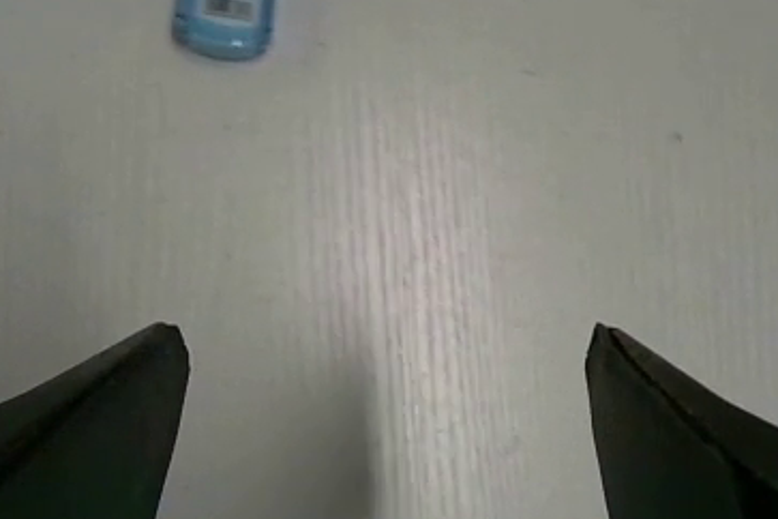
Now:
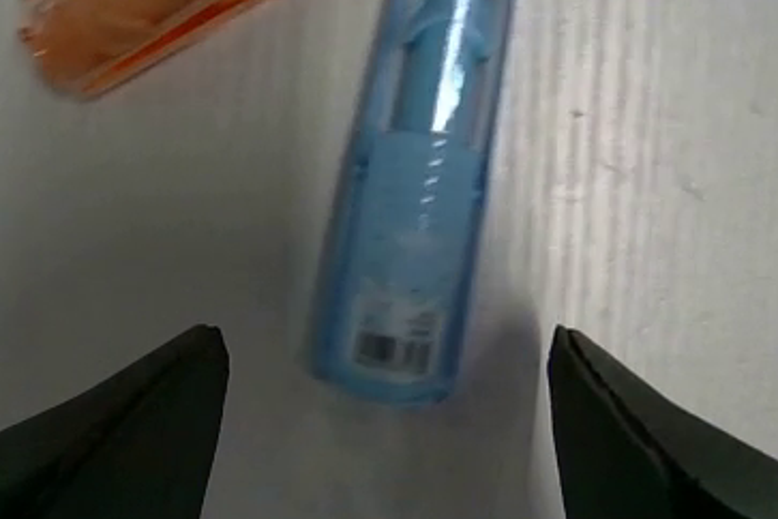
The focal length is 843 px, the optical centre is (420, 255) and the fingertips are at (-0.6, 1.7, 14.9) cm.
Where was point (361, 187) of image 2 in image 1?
out of view
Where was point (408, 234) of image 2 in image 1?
out of view
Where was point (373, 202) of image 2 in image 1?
out of view
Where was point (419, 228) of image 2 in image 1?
out of view
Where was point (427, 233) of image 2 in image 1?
out of view
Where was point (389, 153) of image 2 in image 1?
out of view
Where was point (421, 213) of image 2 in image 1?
out of view
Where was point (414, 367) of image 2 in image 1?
[243, 19]
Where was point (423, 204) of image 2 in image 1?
out of view
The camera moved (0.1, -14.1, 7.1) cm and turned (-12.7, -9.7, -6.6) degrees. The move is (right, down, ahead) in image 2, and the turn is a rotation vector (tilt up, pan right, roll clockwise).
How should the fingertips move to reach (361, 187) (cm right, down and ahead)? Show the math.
Same point in image 1: out of view, so can't triangulate
Depth by eye ≈ 14.9 cm
Right of the camera = (x − centre x) × depth ÷ focal length = (361 − 420) × 14.9 ÷ 843 = -1.0 cm
Down from the camera = (y − centre y) × depth ÷ focal length = (187 − 255) × 14.9 ÷ 843 = -1.2 cm
From the fingertips = (right, down, depth) − fingertips = (-1.0, -1.2, 14.9) − (-0.6, 1.7, 14.9) = (-0.4, -2.9, 0.0) cm
Would the fingertips close on that exact spot? no
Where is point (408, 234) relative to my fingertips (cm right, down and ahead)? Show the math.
Same point in image 1: out of view, so can't triangulate
Depth by eye ≈ 14.8 cm
Right of the camera = (x − centre x) × depth ÷ focal length = (408 − 420) × 14.8 ÷ 843 = -0.2 cm
Down from the camera = (y − centre y) × depth ÷ focal length = (234 − 255) × 14.8 ÷ 843 = -0.4 cm
From the fingertips = (right, down, depth) − fingertips = (-0.2, -0.4, 14.8) − (-0.6, 1.7, 14.9) = (0.4, -2.1, -0.1) cm
Would the fingertips close on that exact spot? maybe
